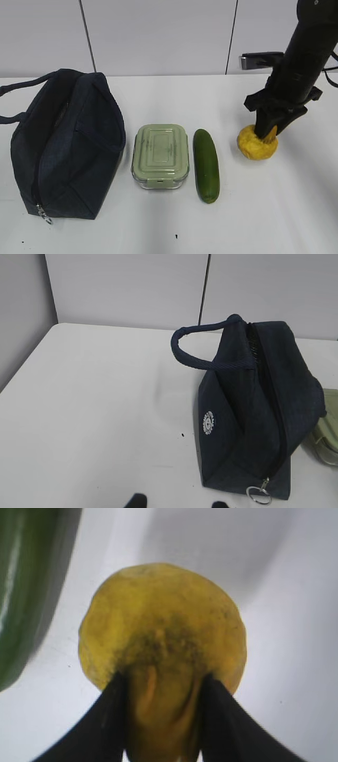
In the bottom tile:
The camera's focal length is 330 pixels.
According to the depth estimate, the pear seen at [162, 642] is 4 inches from the camera.
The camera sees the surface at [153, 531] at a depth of 8 inches.
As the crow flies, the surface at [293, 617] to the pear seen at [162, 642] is 5 inches.
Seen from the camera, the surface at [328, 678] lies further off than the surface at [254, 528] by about 1 inch.
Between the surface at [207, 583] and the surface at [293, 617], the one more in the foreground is the surface at [207, 583].
